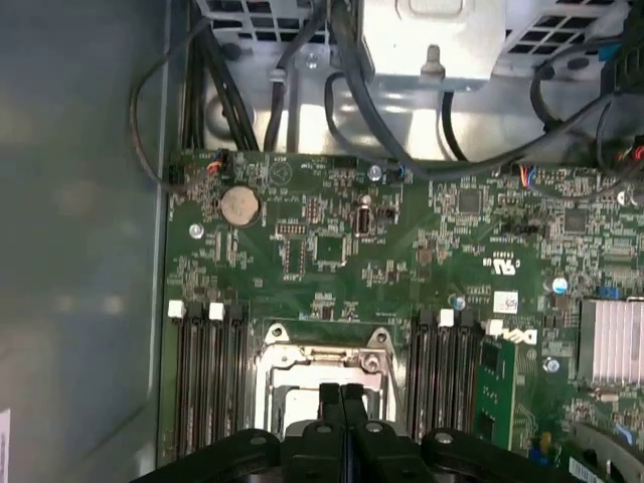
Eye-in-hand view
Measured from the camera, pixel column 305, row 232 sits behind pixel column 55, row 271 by 8 centimeters.
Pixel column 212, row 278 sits 22 centimeters from the camera.
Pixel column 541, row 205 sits 21 centimeters from the camera.
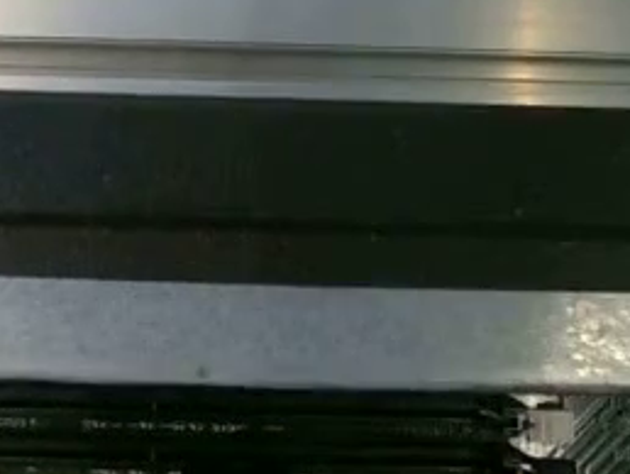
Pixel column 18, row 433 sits 20 centimeters from the camera.
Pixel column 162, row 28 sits 24 centimeters from the camera.
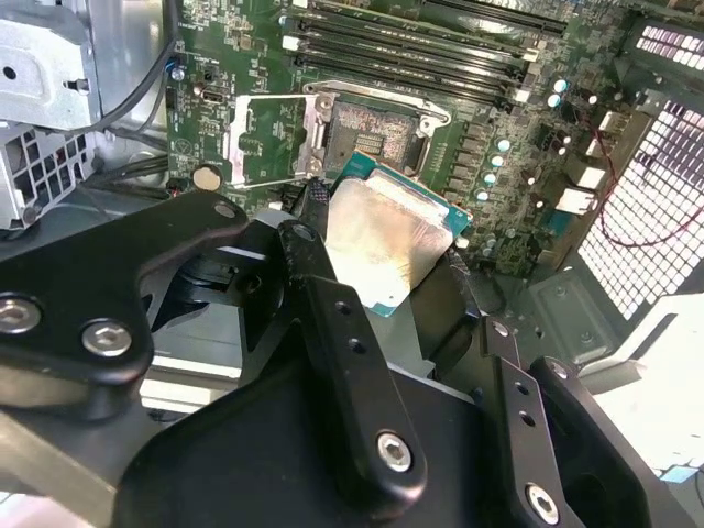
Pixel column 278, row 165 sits 32 centimeters from the camera.
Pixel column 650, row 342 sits 24 centimeters from the camera.
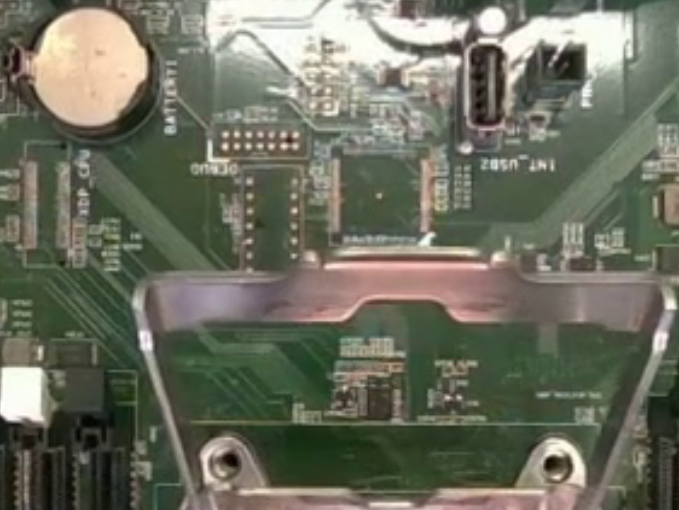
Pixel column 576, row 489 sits 16 centimeters from the camera.
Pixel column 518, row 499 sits 16 centimeters from the camera.
